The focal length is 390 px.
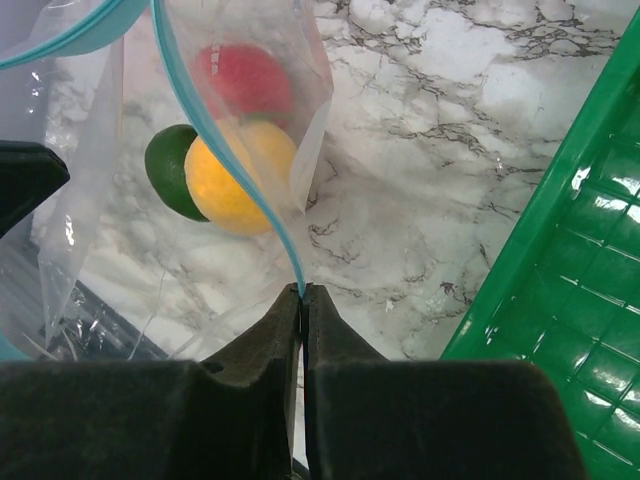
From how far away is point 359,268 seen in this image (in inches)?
12.06

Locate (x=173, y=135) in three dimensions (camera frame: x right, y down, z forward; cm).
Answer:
(-11.0, -7.9, 28.8)

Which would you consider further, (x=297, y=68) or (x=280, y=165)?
(x=297, y=68)

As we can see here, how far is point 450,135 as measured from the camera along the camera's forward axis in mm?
265

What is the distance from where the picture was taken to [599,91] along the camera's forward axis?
0.569 ft

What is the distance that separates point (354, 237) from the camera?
306 millimetres

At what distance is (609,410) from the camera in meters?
0.234

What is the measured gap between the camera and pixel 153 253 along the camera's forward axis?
41.8 centimetres

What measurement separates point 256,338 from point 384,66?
249 mm

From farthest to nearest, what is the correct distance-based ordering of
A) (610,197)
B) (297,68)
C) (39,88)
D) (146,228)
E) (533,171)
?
(39,88), (146,228), (297,68), (533,171), (610,197)

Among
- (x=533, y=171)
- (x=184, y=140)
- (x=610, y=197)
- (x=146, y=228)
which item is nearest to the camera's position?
(x=610, y=197)

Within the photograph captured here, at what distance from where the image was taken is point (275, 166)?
0.845 feet

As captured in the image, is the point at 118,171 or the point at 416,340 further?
the point at 118,171

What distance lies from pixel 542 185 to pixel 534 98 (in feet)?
0.277

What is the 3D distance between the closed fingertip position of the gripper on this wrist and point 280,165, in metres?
0.135

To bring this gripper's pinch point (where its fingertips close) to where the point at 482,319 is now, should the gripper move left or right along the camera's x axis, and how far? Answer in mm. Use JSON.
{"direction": "right", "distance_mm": 90}

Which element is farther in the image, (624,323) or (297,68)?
(297,68)

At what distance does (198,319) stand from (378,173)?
235 mm

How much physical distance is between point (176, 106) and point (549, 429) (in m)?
0.414

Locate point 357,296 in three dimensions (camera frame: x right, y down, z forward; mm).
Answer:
(27, 42, 310)

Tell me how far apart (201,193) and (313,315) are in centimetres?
15.6

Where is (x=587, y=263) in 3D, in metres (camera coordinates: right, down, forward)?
(0.158, 0.012, 0.232)

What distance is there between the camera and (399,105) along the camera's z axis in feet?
0.917

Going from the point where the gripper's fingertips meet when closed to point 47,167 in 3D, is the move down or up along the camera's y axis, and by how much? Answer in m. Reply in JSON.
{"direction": "up", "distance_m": 0.047}

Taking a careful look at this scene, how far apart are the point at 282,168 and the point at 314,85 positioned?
85mm

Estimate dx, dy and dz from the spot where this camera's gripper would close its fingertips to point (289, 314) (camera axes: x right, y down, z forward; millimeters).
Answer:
(-3, 0, -40)

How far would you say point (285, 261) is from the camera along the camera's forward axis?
33.9cm
